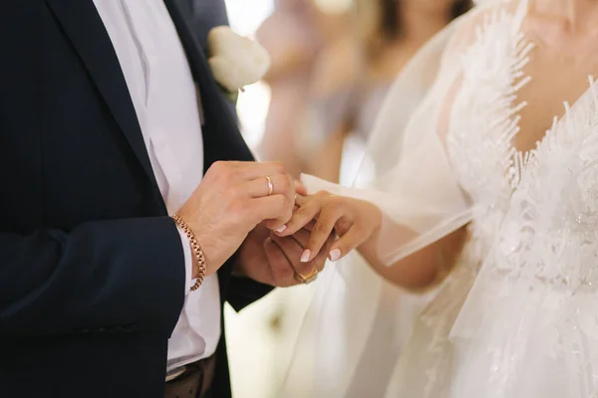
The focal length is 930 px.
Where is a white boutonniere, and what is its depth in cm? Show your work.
Pixel: (235, 60)
Edges: (212, 29), (252, 83)
Span in the image = sqrt((252 - 212)^2 + (83 - 29)^2) = 67 px
Actual span ≈ 7.1 cm
Distance from the camera = focal length * actual span / span in the image = 930 * 7.1 / 67 = 98.6 cm
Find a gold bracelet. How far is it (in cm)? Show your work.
Pixel: (194, 250)
Edges: (177, 214), (202, 282)
Span in the image = sqrt((202 - 177)^2 + (282 - 214)^2) = 72 px
Actual span ≈ 6.2 cm
Distance from the camera = focal length * actual span / span in the image = 930 * 6.2 / 72 = 80.1 cm
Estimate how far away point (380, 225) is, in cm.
103.6
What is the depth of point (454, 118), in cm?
103.1
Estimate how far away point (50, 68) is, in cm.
77.0
